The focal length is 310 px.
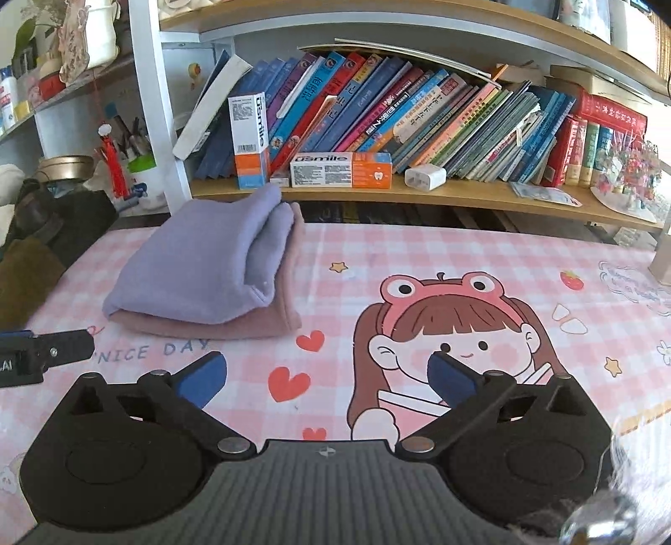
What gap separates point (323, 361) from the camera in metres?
0.252

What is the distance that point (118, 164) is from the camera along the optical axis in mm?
435

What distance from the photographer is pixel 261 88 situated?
407 millimetres

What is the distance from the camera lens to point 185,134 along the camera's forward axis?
36.4cm

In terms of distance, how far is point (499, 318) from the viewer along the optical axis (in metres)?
0.274

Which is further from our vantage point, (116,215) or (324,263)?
(116,215)

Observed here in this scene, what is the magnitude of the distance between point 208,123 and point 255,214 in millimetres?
170

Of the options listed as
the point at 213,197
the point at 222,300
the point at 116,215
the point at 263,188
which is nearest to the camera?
the point at 222,300

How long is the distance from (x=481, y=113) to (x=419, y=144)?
0.117m

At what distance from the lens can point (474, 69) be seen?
0.321m

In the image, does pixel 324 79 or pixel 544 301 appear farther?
pixel 324 79

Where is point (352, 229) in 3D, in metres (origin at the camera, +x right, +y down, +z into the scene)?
(0.036, -0.068, 0.417)

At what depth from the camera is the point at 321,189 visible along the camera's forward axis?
43.5cm

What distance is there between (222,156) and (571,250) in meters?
0.575

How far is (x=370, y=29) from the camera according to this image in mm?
446

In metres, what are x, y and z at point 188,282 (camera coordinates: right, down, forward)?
(-0.120, 0.002, 0.258)

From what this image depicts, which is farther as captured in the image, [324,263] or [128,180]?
[128,180]

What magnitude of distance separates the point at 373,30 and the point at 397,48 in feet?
0.657

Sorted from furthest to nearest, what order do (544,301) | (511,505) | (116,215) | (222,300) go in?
(116,215)
(544,301)
(222,300)
(511,505)

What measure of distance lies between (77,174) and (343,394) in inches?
25.68

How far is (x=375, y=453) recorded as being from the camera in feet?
0.179

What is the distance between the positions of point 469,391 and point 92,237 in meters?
0.610

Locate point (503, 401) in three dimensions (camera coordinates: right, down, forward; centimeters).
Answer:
(4.7, 3.2, 6.9)
